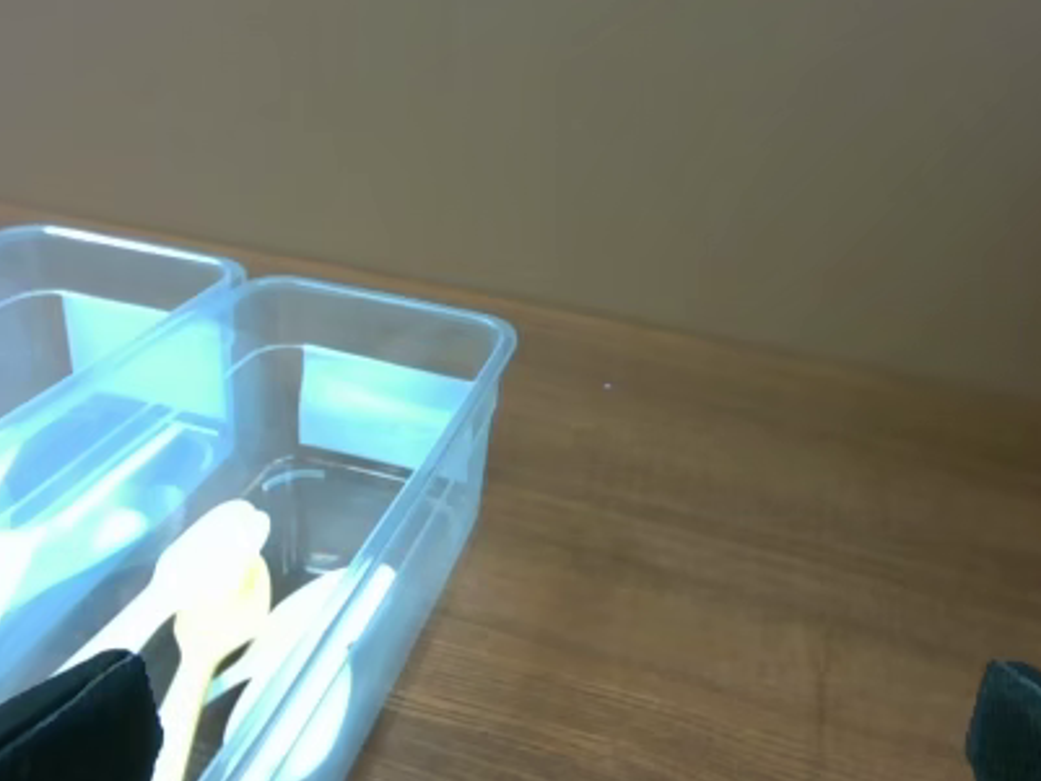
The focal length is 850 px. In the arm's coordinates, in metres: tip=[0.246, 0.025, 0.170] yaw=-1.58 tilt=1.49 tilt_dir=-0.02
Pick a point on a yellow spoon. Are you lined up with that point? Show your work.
Yellow spoon: pixel (216, 626)
Spot straight below the gripper: below the image
Error right in the image ≈ -0.112 m
Error up in the image ≈ 0.166 m
Image right, in the arm's axes = (cos(yaw), sin(yaw)) = (cos(-1.58), sin(-1.58)) = (-0.009, -1.000)
Image up, in the arm's axes = (-sin(yaw), cos(yaw)) = (1.000, -0.009)
Move = error right · image right + error up · image up = -0.112 · (-0.009, -1.000) + 0.166 · (1.000, -0.009) = (0.167, 0.111) m
Goal = tip + move = (0.246, 0.025) + (0.167, 0.111) = (0.413, 0.136) m
Length of the move = √(0.167² + 0.111²) = 0.201 m
Lined up (within 0.02 m)? 0.201 ≥ 0.02, so no
